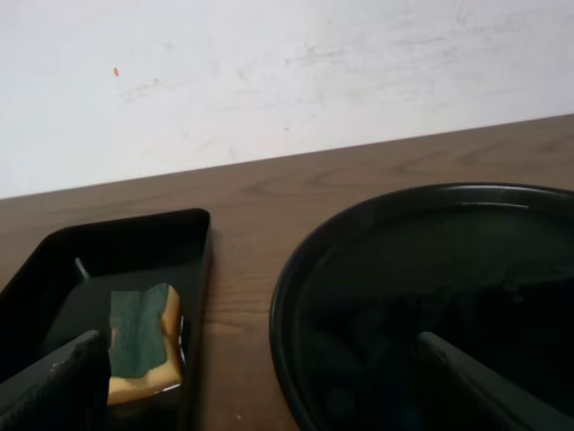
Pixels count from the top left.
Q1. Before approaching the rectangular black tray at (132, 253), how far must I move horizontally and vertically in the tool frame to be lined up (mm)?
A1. Left by 143 mm / down by 157 mm.

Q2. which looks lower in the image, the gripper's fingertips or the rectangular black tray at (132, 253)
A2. The gripper's fingertips.

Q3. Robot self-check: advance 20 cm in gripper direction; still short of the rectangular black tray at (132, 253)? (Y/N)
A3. Y.

